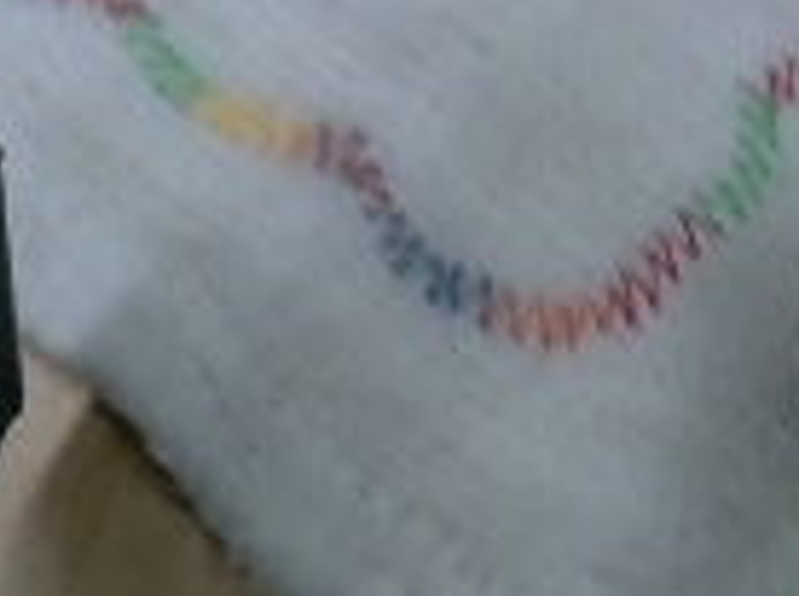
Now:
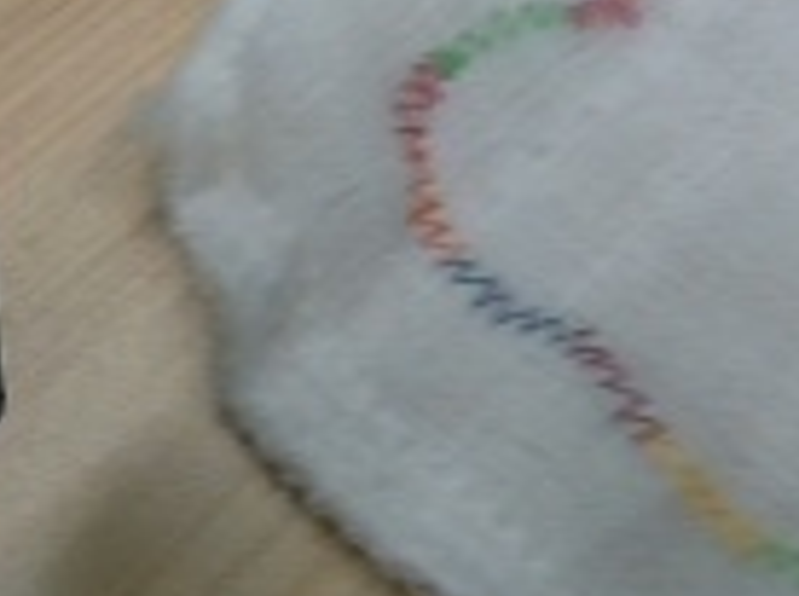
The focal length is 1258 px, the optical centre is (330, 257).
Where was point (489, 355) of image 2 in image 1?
out of view
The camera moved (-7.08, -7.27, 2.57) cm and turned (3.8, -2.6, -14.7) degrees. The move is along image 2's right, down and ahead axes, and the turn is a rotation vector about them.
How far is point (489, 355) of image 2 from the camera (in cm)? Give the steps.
Match in image 1: out of view, so can't triangulate
Estimated depth ≈ 12.2 cm
